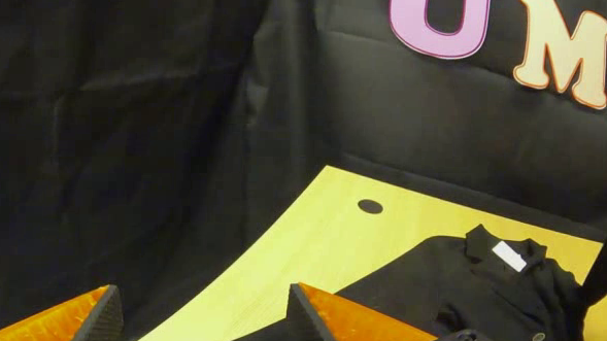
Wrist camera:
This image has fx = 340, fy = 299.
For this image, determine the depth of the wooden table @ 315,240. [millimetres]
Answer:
461
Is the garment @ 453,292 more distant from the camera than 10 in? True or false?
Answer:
true
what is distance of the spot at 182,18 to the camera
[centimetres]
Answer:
49.5
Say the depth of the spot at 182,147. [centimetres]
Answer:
64.0
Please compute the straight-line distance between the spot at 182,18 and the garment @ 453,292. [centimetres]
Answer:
66.1
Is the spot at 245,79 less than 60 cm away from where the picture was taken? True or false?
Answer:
false
